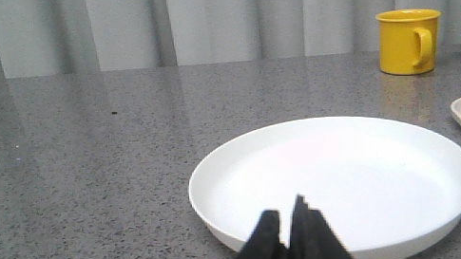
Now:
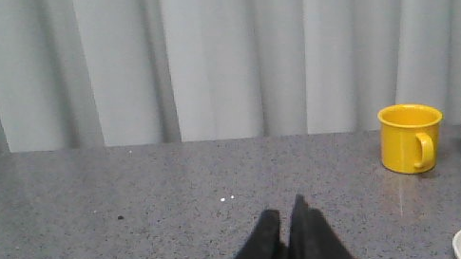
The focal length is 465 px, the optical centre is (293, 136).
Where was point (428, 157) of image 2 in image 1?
[426, 51]
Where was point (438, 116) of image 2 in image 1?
[437, 13]
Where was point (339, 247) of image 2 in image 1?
on the gripper
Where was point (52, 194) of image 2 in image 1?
[47, 103]
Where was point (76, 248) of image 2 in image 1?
[69, 134]
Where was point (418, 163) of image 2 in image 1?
[417, 61]
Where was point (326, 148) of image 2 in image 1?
[324, 64]
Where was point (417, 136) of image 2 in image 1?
[416, 30]
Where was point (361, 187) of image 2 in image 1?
[359, 85]
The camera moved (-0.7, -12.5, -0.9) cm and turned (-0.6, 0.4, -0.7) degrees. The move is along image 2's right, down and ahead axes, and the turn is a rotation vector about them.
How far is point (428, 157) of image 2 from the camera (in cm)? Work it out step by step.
Same point in image 1: (426, 51)
Lens distortion: small
With the camera's turn undone = (426, 51) rotated by (0.6, -0.4, 0.7) degrees = (424, 48)
Disparity in y = 48 - 157 = -109 px
Pixels from centre = 48 - 136 = -88 px
Depth = (focal length · move down - pixels from centre · move ahead) / disparity = (465 · (-12.5) - (-88) · (-0.9)) / (-109) = (-5812.5 - 79.2) / (-109) = -5891.7 / (-109) = 54.1 cm
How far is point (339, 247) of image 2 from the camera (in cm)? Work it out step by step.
Same point in image 1: it moves with the camera, so can't triangulate
Estimated depth ≈ 9.7 cm
